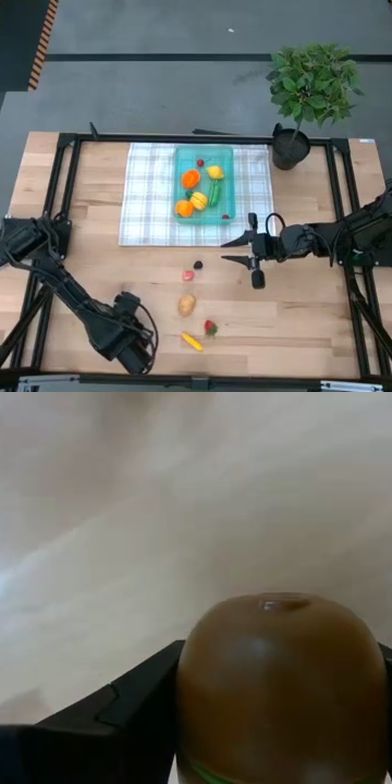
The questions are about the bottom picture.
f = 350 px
how far is the hand from the kiwi at (279, 685) at the finger tips
[m] Round it.
That's about 0.04 m.
